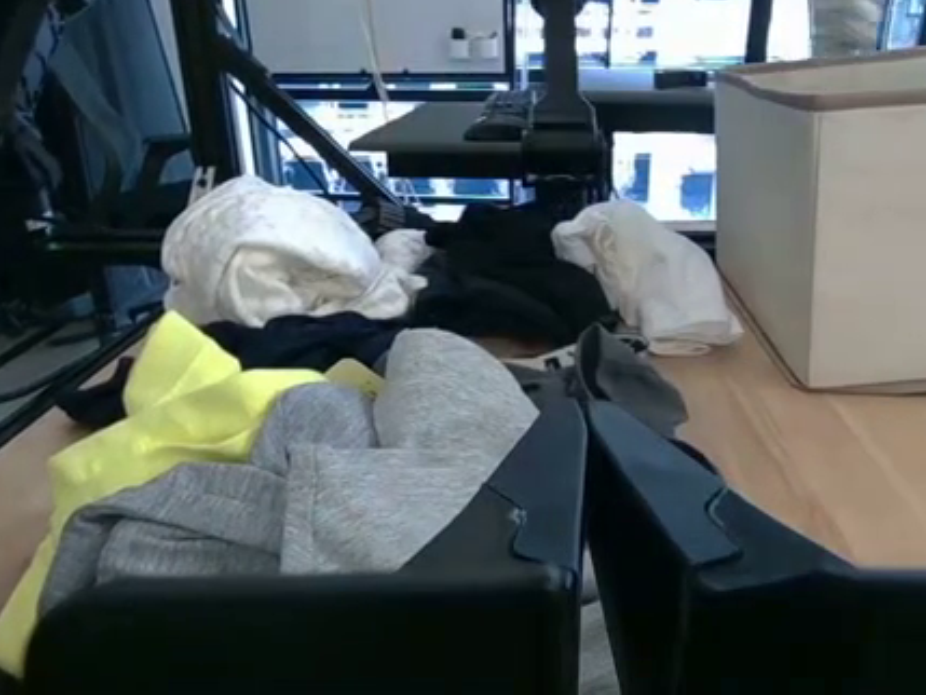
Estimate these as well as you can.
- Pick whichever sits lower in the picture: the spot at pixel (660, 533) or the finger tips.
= The spot at pixel (660, 533)
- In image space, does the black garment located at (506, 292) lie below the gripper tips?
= No
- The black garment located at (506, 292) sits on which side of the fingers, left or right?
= left
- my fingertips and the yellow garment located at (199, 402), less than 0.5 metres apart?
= Yes
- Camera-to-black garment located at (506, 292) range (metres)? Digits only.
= 0.546
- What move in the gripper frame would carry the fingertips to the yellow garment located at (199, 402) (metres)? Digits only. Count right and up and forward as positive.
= (-0.135, -0.068, 0.134)
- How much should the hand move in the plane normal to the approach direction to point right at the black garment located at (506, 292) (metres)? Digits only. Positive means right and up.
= (-0.033, -0.125)
